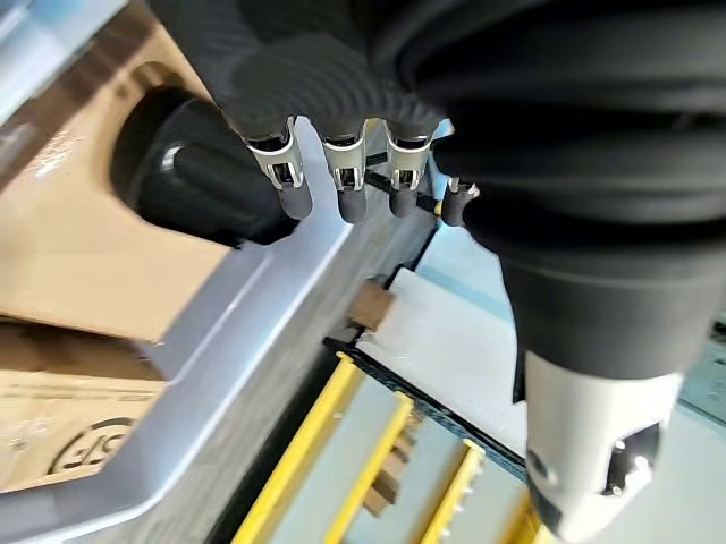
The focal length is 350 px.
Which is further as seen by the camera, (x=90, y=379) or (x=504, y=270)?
(x=90, y=379)

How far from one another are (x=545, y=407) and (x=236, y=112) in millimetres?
99

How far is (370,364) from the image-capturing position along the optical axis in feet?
4.922

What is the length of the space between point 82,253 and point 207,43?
30.6 cm

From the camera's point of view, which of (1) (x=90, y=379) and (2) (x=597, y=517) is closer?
(2) (x=597, y=517)

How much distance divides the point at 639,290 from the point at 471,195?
105 millimetres

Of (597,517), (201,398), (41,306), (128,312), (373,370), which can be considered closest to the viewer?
(597,517)

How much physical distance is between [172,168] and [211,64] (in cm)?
30.5

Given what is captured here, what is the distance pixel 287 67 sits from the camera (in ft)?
0.237

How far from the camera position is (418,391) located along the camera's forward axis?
5.195ft

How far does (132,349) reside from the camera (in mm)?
416

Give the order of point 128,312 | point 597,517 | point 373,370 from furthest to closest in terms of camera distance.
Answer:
point 373,370 → point 128,312 → point 597,517

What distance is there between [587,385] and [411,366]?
1.581 m

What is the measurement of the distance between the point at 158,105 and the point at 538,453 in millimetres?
337

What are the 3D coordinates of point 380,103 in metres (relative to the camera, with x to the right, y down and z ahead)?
(0.002, -0.043, 0.080)

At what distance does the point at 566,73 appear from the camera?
4.4 cm

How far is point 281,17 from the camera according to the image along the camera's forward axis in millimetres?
61

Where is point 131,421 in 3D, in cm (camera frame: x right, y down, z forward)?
(-27.5, 14.8, 40.9)

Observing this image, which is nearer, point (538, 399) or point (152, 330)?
point (538, 399)

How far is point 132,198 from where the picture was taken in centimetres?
29.0

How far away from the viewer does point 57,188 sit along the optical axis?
0.258 meters

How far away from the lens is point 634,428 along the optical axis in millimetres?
61

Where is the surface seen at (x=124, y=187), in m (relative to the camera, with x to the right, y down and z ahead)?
(-0.198, -0.084, 0.286)
